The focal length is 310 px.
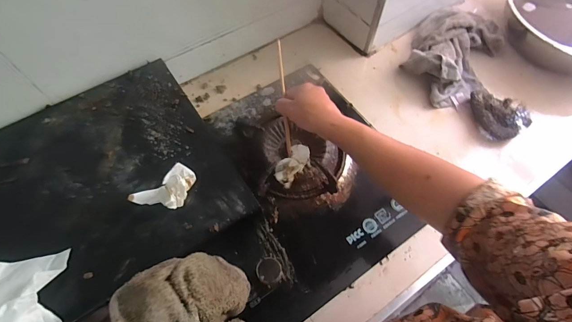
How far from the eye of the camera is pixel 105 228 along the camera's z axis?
1.404 ft

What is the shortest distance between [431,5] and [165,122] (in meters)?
0.693

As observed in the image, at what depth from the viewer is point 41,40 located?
0.474 m

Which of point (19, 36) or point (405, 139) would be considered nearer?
point (19, 36)

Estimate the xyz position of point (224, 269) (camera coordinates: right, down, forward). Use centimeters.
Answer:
(-7.3, 12.9, 37.1)

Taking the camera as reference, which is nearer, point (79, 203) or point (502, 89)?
point (79, 203)

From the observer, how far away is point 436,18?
2.416ft

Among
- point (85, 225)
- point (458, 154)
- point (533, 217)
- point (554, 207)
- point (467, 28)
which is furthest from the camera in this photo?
point (554, 207)

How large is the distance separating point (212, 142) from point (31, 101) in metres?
0.310

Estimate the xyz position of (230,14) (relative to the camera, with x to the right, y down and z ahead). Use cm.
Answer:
(-11.3, -29.9, 64.8)

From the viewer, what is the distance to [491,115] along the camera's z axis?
0.608 meters

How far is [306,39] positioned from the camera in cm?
75.3

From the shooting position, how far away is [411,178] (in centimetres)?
36.7

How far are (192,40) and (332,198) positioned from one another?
40.6 cm

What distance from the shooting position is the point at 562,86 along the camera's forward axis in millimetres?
669

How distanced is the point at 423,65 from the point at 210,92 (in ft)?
1.462

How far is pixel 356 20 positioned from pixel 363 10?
0.112 ft

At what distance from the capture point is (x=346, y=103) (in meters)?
0.646

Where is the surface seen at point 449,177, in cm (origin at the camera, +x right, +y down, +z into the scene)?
(18.4, 1.9, 34.7)

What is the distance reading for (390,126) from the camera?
0.628m

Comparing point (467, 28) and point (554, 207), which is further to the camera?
point (554, 207)

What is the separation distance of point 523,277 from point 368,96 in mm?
485

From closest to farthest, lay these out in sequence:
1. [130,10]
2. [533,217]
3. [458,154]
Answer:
[533,217] → [130,10] → [458,154]
